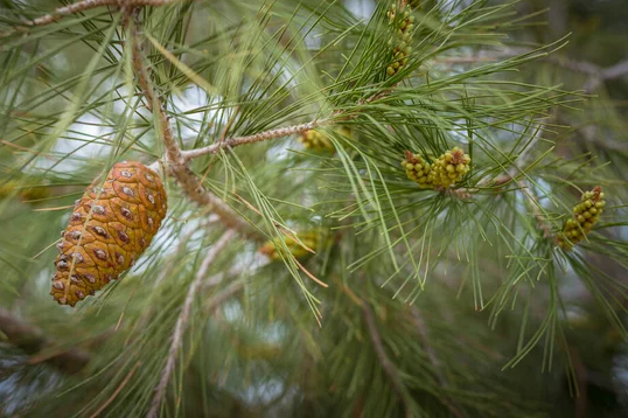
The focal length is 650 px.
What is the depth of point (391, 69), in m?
0.334
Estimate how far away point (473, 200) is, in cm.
35.9
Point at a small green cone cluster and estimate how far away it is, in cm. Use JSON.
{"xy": [399, 35], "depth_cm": 32.8}
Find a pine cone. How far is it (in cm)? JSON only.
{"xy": [107, 231], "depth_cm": 31.5}
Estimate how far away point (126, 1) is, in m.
0.296
